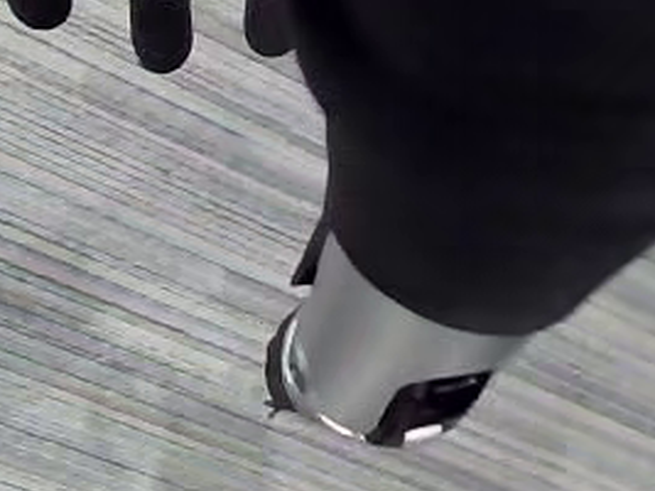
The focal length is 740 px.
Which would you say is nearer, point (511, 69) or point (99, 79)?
point (511, 69)

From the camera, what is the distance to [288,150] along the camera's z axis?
71.1 centimetres

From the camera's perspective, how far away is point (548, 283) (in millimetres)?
81

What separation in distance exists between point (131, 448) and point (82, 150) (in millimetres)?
249

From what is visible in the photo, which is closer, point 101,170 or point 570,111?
point 570,111

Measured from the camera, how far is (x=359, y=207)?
0.080 metres

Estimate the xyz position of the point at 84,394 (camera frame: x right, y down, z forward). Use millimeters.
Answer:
(-198, 120, 598)

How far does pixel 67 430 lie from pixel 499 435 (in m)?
0.422

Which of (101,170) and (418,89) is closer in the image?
(418,89)

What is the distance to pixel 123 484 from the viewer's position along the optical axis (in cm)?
60.5

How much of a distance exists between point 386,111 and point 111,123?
1.978 ft

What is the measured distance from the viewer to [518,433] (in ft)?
2.608

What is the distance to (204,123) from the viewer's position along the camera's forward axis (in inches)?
26.39

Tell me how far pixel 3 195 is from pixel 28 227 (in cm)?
3.3

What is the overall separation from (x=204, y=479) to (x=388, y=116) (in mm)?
615

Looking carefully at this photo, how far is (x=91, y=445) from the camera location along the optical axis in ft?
1.955

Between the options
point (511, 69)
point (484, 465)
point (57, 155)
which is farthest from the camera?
point (484, 465)

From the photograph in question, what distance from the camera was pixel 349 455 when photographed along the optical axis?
2.305ft

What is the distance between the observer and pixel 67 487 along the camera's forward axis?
0.584 metres

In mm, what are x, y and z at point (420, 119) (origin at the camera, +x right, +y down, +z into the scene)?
(8, -11, 64)

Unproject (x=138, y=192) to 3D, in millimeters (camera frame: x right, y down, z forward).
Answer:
(-167, -45, 634)

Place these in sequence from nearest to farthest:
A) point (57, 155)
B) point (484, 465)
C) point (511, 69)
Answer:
point (511, 69)
point (57, 155)
point (484, 465)
